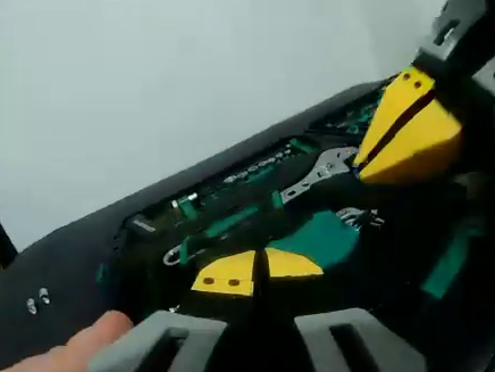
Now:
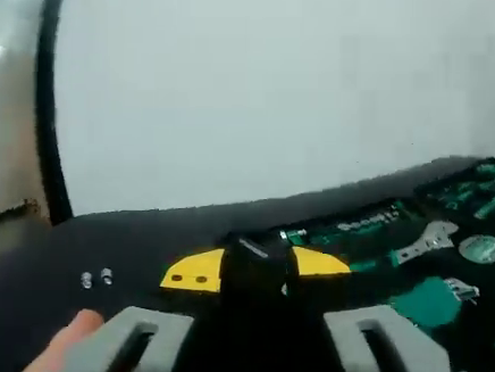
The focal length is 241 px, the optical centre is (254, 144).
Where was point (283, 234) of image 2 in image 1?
[174, 203]
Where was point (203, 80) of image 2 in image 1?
[86, 76]
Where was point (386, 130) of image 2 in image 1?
[279, 74]
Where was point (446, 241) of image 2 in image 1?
[341, 167]
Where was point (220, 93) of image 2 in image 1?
[104, 84]
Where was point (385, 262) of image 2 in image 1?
[268, 204]
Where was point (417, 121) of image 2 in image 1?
[311, 58]
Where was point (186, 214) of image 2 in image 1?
[104, 212]
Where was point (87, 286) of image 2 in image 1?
[33, 311]
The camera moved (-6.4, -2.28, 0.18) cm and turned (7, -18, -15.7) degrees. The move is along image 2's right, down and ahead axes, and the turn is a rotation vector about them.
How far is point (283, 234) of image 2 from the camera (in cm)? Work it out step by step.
Same point in image 1: (174, 203)
Lens distortion: too large to triangulate
Depth ≈ 28.1 cm
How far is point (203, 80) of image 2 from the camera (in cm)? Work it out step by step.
Same point in image 1: (86, 76)
Lens distortion: too large to triangulate
Depth ≈ 55.3 cm
